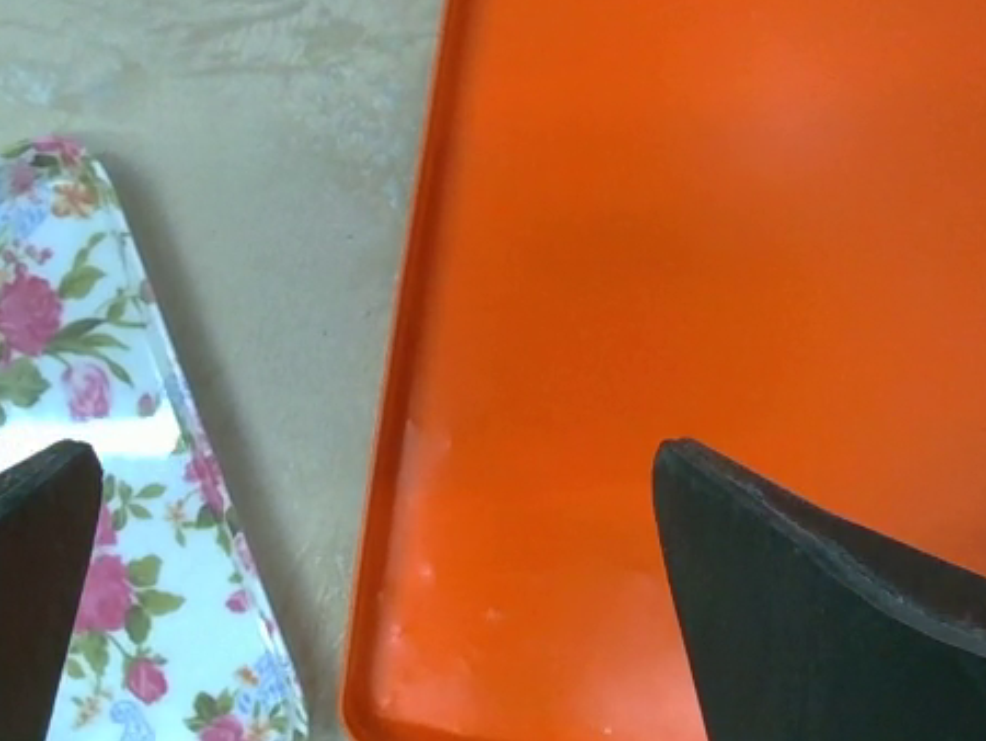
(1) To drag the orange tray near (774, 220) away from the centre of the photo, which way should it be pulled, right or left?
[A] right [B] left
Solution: A
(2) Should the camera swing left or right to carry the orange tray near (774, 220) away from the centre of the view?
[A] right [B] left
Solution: B
